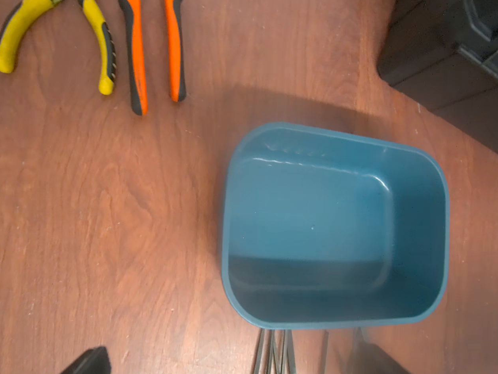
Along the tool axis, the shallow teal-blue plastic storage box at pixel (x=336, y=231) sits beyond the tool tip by 8.1 inches.
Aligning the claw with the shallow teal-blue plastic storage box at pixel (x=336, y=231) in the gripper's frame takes 4.8 inches to the right and 3.3 inches down.
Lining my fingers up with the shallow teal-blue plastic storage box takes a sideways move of 4.8 inches to the right.
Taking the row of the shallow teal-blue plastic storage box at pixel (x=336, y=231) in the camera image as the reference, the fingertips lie below it.
